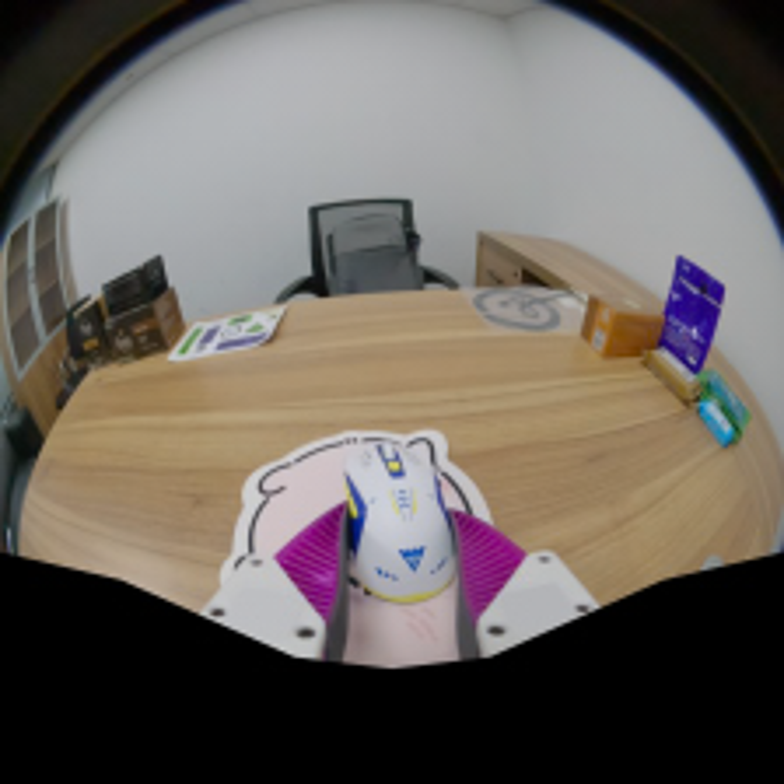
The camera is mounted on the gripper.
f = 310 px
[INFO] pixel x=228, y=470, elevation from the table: 0.00 metres
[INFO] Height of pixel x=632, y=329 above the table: 0.05 metres
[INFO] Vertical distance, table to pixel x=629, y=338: 0.03 metres
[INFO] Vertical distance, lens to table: 0.21 metres
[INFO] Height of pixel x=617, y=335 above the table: 0.04 metres
